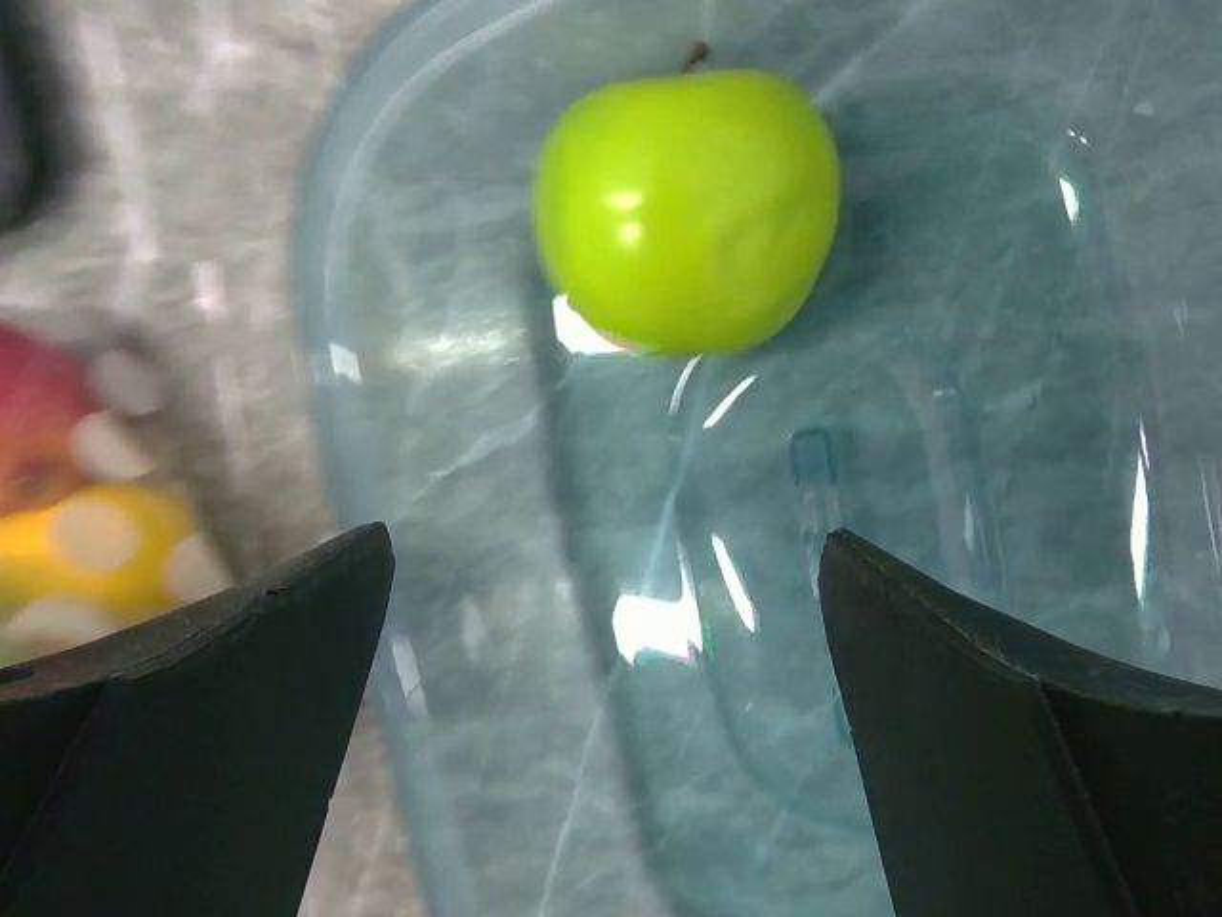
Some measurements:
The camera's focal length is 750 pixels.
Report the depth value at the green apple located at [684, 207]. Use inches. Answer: 6.7 inches
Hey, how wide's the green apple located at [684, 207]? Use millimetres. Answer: 79 millimetres
